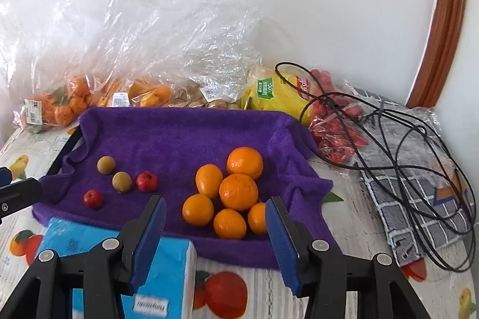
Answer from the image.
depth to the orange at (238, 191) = 23.4 cm
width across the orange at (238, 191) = 4.0 cm
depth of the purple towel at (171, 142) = 33.7 cm
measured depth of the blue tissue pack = 13.2 cm
